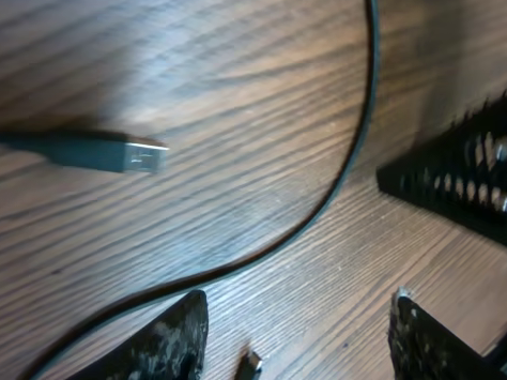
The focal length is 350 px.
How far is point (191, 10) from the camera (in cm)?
13.3
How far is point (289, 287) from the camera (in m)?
0.203
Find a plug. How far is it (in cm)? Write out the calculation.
Location: (122, 154)
Edge pixels: (93, 168), (97, 132)
Size in the image = √((97 − 93)² + (168 − 132)²) = 36 px
Real size ≈ 1.4 cm
Depth = focal length × real size / size in the image = 350 × 1.4 / 36 = 13.6 cm
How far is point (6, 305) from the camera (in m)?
0.133
